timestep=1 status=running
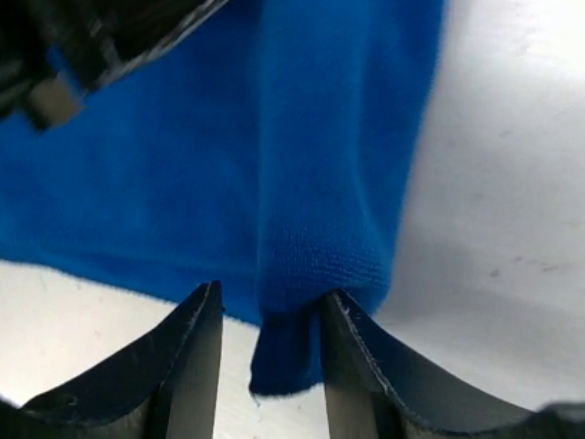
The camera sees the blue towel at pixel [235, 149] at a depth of 19.1 centimeters.
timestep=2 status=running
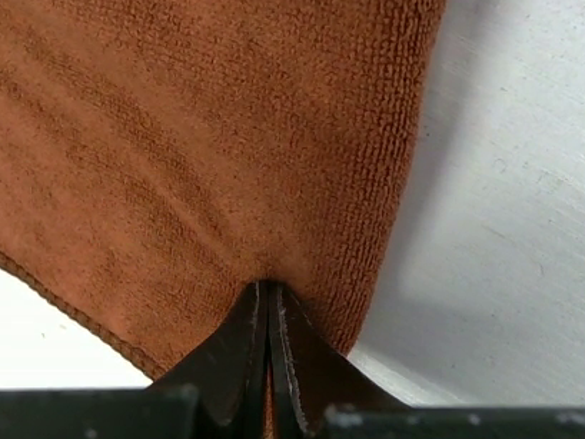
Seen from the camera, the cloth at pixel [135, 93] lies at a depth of 13.3 centimeters.
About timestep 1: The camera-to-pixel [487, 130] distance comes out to 16.6 centimeters.
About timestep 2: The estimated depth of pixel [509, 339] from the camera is 12.9 centimeters.
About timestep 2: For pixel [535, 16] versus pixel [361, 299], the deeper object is pixel [361, 299].
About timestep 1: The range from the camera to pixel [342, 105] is 15.1 centimeters.
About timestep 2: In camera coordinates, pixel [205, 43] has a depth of 11.7 centimeters.
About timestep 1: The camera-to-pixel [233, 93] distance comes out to 18.6 centimeters.
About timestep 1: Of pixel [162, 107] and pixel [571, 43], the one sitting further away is pixel [162, 107].
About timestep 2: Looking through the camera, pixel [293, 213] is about 12.6 centimeters away.
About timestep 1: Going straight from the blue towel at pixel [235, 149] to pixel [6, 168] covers 11.5 centimeters.
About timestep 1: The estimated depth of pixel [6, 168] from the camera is 23.8 centimeters.
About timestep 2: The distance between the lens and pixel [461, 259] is 12.6 centimeters.
